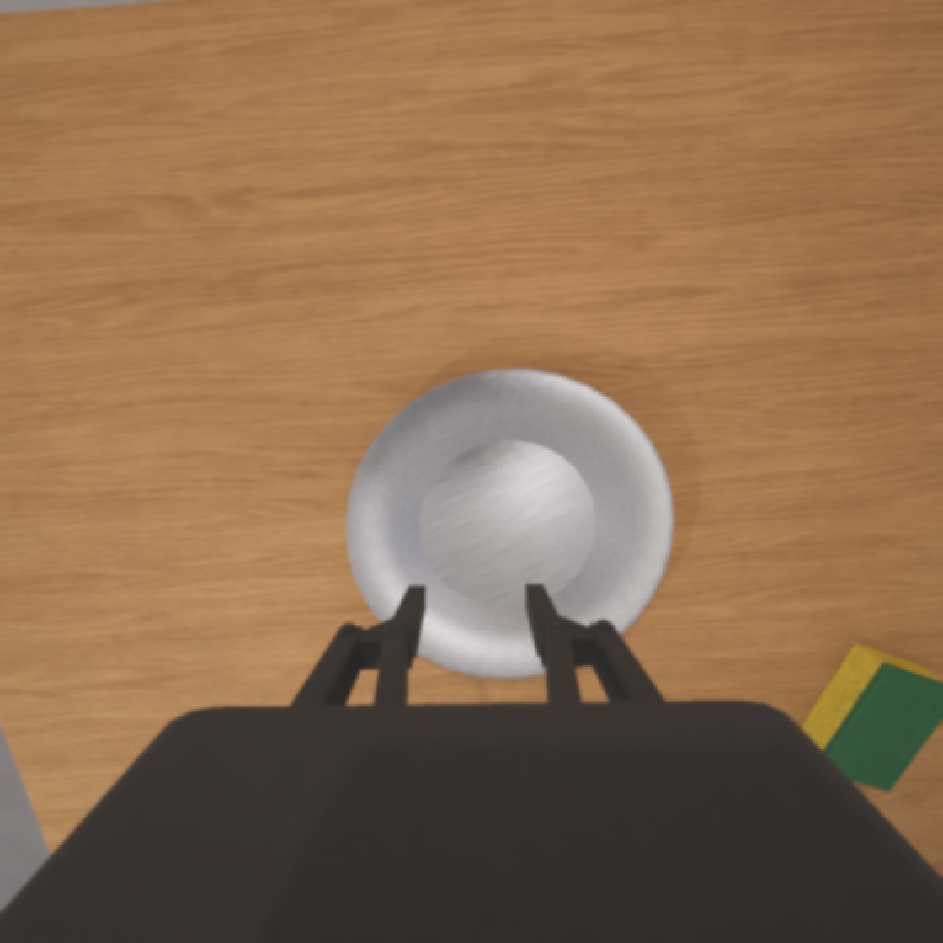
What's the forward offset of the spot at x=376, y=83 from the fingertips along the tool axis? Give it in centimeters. 11.5 cm
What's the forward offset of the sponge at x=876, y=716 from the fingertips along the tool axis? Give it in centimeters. 9.6 cm
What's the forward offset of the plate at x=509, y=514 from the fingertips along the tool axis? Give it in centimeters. 11.5 cm
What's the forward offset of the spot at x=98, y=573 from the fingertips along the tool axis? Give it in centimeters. 11.5 cm
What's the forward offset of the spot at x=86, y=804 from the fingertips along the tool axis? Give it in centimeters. 11.6 cm
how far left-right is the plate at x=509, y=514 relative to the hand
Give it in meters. Right by 0.023 m
